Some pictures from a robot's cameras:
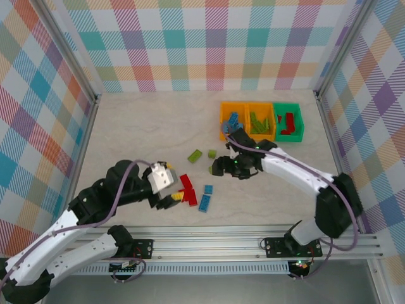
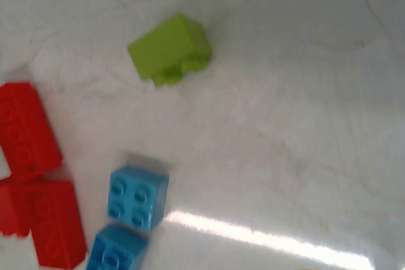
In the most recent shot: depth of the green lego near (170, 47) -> It's about 15.2 cm away.
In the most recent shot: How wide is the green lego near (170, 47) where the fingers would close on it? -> About 2.8 cm.
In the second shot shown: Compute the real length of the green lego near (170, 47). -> About 4.1 cm.
